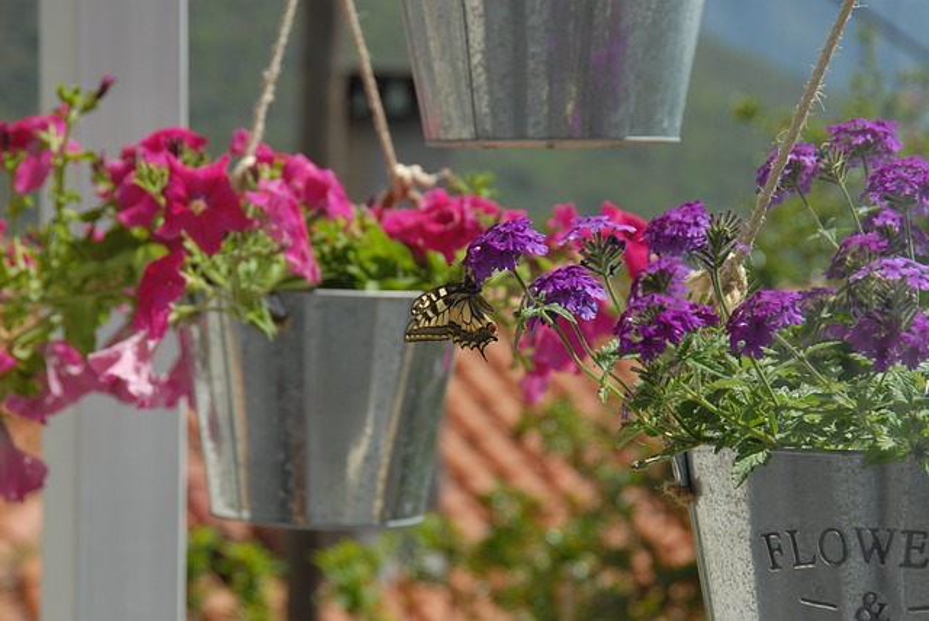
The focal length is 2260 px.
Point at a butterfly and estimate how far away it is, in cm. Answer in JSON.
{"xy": [452, 317], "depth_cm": 115.8}
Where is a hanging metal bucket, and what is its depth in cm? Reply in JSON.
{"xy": [320, 414], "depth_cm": 146.1}
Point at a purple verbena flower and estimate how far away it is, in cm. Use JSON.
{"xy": [659, 324], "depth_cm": 111.0}
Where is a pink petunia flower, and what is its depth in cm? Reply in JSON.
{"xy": [439, 222], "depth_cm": 149.2}
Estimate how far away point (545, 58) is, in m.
1.31
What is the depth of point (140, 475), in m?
1.67
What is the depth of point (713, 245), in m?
1.12
